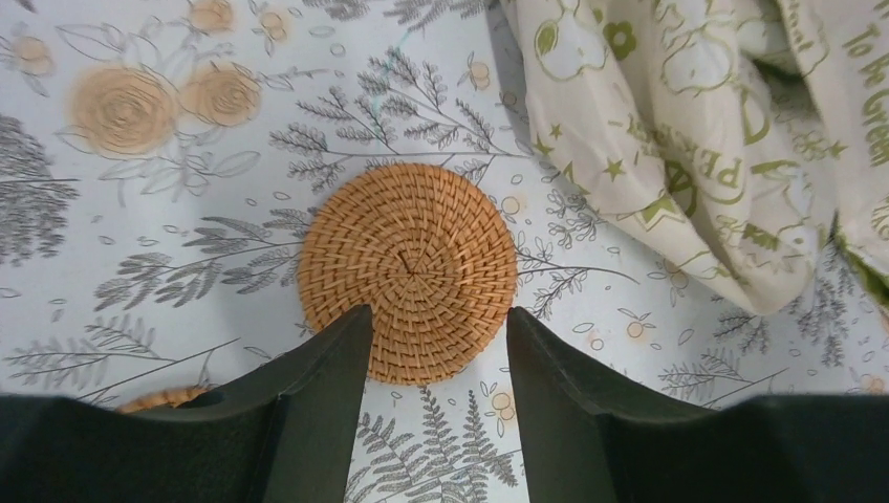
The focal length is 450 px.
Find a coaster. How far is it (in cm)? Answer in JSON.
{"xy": [409, 252], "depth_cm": 20.4}
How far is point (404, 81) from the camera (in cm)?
21.6
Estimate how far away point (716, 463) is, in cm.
3.9
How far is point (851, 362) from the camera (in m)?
0.250
